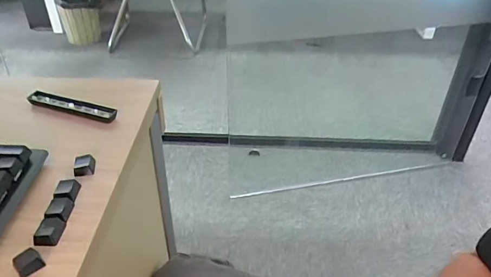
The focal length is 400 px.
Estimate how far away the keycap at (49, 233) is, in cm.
31.5
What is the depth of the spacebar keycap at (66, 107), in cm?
46.7
